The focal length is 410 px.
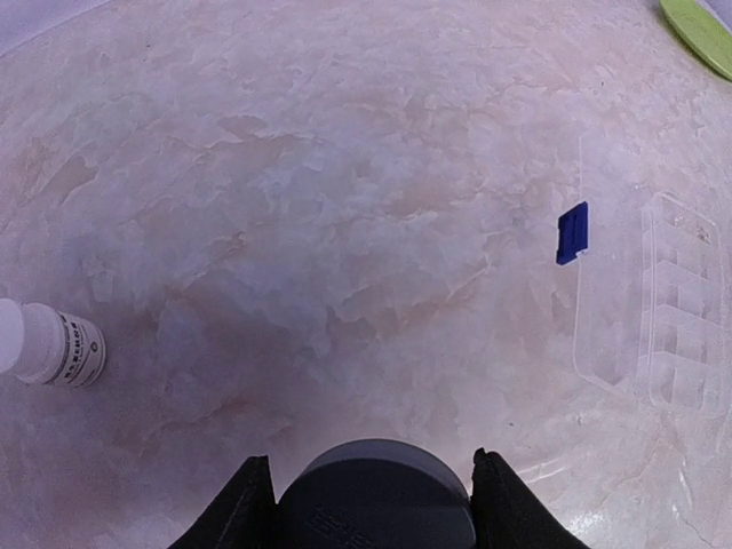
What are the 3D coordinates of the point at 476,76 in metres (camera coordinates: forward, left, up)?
(0.229, -0.069, 0.126)

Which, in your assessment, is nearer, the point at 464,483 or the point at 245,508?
the point at 245,508

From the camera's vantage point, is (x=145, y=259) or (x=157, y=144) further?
(x=157, y=144)

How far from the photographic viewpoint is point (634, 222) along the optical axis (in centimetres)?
20.5

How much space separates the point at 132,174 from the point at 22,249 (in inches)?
3.31

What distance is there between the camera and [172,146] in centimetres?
19.9

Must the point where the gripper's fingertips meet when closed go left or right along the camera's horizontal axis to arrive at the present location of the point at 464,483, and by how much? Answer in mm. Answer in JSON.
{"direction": "right", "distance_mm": 41}

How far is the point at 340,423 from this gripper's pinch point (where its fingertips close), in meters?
0.07

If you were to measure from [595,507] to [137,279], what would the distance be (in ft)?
0.83

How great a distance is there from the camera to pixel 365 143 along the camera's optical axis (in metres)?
0.21

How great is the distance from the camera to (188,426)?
0.517 ft

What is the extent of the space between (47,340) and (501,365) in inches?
7.60

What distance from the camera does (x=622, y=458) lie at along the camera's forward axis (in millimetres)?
163

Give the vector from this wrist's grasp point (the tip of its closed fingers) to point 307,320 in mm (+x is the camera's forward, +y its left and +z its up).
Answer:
(82, 28, 31)

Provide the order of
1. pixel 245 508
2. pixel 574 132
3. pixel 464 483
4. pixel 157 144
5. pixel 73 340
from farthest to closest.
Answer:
pixel 574 132
pixel 157 144
pixel 464 483
pixel 73 340
pixel 245 508

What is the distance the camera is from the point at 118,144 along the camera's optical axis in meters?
0.20

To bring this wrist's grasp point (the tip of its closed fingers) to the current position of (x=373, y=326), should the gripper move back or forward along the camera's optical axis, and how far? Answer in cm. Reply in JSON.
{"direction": "forward", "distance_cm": 8.3}

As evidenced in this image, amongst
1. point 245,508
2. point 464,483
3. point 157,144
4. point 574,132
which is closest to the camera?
point 245,508

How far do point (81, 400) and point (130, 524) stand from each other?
0.209 feet

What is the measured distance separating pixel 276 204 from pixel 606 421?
19.8cm

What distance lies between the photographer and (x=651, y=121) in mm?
235

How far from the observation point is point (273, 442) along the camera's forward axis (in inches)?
6.26

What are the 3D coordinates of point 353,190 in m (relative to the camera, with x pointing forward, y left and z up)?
(0.197, 0.007, 0.042)

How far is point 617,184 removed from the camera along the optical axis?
0.696 feet

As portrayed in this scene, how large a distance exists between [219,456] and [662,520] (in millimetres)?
235

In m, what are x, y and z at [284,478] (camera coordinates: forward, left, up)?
(0.154, 0.035, -0.086)

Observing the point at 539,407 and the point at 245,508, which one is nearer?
the point at 245,508
